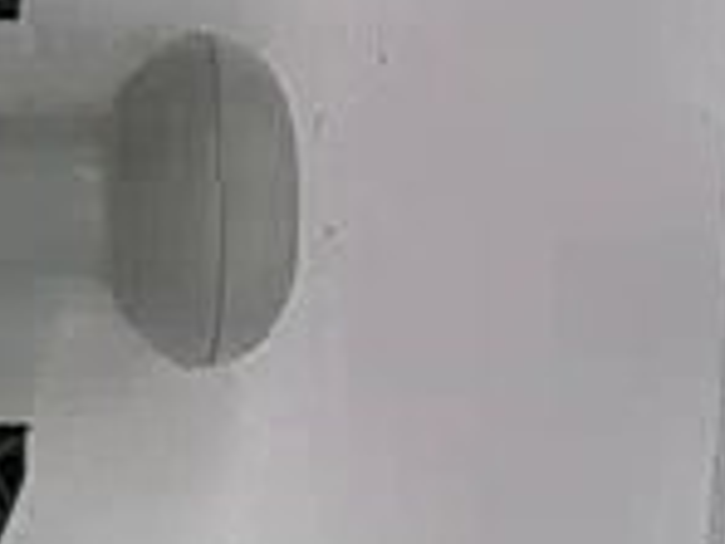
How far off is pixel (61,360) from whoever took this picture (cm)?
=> ~24.9 cm
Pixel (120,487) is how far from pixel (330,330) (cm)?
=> ~7.3 cm
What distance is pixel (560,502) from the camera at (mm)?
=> ~371 mm
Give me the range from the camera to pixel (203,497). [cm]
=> ~27.7 cm
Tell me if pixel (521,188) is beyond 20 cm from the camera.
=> yes
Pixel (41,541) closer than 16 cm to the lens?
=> no
